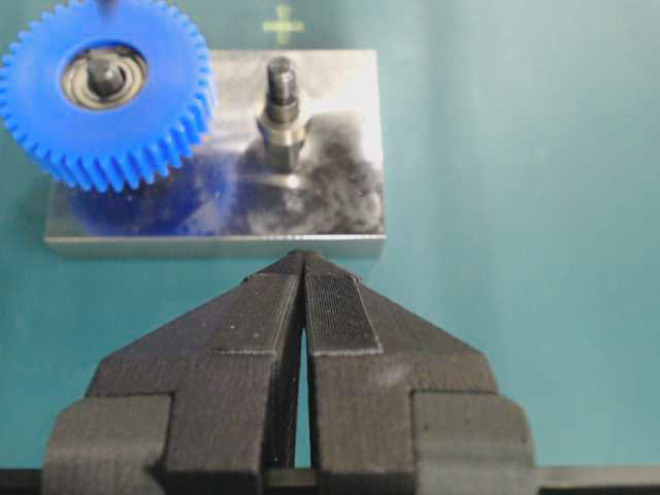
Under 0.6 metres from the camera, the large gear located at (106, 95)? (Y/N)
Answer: Y.
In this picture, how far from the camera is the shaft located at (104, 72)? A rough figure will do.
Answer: Approx. 0.25 metres.
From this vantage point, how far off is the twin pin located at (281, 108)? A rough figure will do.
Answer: Approx. 0.27 metres.
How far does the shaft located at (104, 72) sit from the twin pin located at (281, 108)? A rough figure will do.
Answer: Approx. 0.07 metres.
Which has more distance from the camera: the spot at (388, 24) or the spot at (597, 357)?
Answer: The spot at (388, 24).
